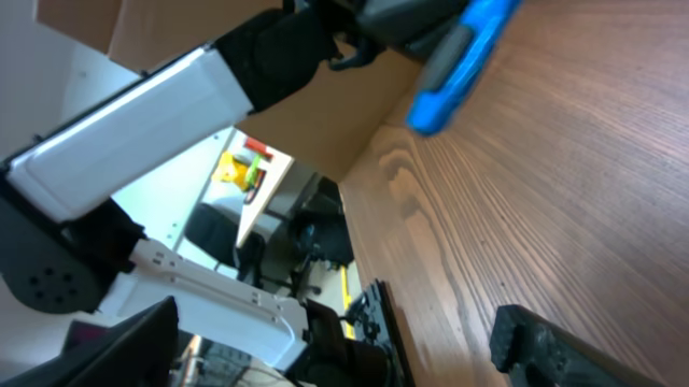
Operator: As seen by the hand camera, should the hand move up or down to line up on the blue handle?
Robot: Shift up.
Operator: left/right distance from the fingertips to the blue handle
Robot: From here, 37 mm to the right.
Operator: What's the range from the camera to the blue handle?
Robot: It's 128 mm away.
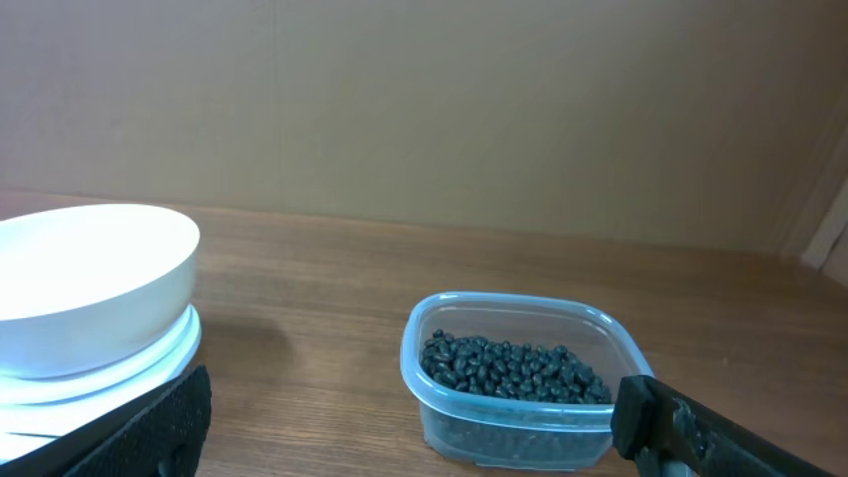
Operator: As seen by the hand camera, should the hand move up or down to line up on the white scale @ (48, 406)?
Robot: Shift down.
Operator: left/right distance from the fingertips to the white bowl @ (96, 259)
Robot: From here, 279 mm to the left.
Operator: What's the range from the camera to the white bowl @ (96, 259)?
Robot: It's 364 mm away.
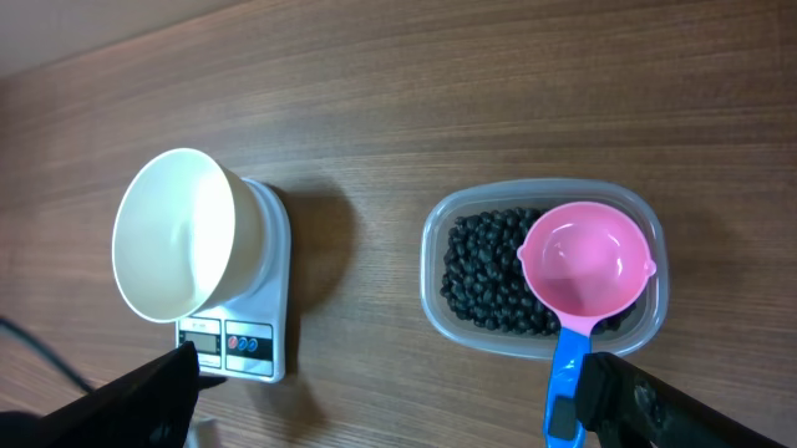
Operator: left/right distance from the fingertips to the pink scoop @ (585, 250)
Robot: From here, 125 mm to the right.
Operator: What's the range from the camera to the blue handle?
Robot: It's 250 mm away.
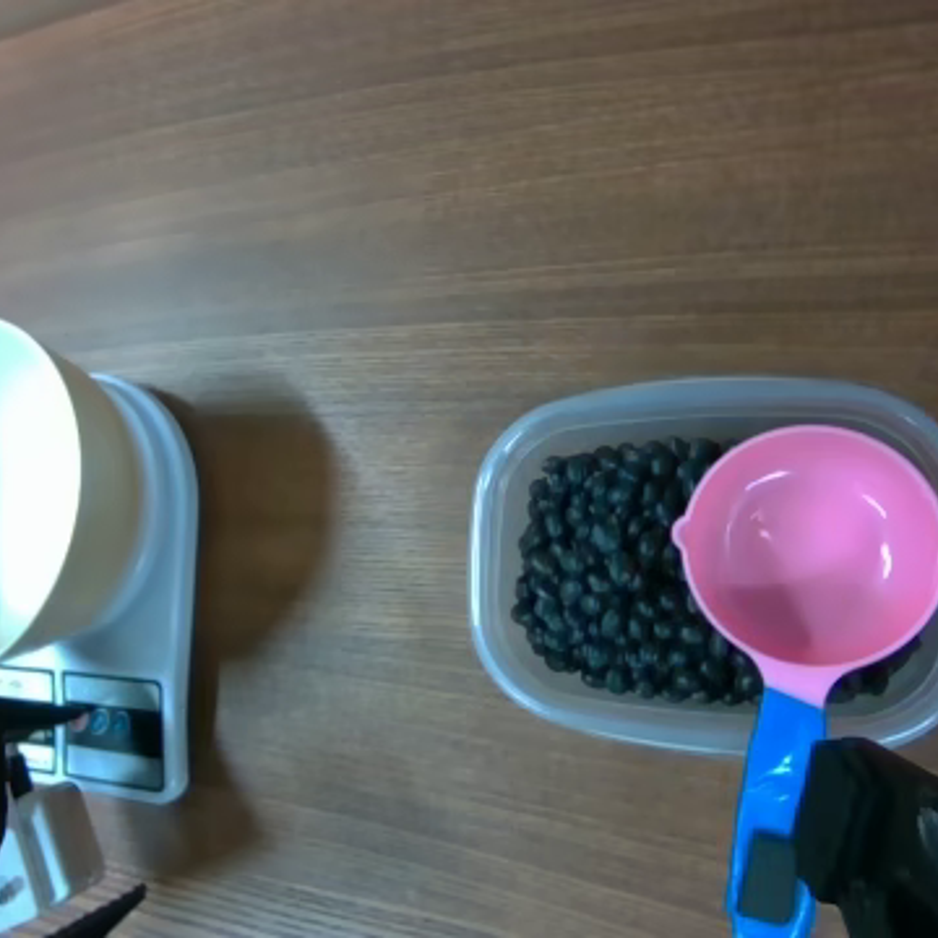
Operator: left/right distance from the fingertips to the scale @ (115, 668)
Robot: From here, 155 mm to the left.
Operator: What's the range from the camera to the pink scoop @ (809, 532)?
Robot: It's 263 mm away.
